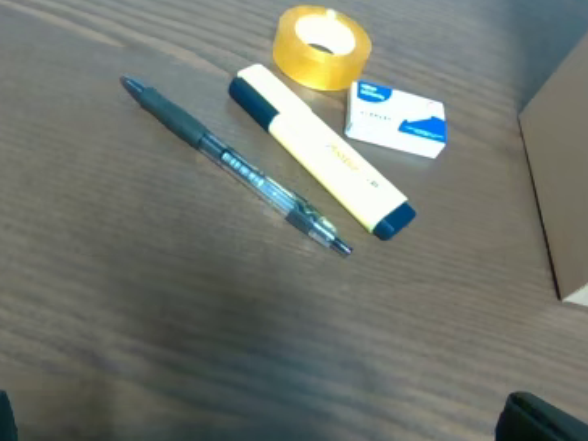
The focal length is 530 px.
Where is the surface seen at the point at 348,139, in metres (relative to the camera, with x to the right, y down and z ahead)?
(0.028, -0.044, 0.289)

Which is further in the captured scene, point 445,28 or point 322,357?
point 445,28

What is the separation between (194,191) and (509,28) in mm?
292

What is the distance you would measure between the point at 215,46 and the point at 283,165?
93mm

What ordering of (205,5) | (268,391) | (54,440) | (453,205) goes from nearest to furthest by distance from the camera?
(54,440)
(268,391)
(453,205)
(205,5)

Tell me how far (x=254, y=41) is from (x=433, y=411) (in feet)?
0.740

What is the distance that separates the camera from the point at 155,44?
0.292 meters

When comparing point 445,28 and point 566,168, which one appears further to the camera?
point 445,28

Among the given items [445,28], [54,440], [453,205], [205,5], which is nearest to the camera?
[54,440]

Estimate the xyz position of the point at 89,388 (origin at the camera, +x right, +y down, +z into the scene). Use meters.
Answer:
(-0.074, 0.060, 0.181)

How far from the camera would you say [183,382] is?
192mm

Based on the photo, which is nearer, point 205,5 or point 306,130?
point 306,130

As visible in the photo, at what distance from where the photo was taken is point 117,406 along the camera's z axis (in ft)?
0.594

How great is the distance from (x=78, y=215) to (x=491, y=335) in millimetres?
191

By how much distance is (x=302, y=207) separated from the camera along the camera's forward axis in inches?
9.65

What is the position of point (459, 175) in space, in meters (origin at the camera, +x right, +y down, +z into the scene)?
(0.090, -0.025, 0.298)

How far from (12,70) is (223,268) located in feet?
0.492

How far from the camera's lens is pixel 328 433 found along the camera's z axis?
19.7cm

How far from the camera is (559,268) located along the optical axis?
10.61 inches

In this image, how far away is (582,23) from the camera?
440 mm

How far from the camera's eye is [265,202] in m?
0.250

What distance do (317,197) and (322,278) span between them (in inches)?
1.74

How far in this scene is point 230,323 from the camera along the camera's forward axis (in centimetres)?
21.1
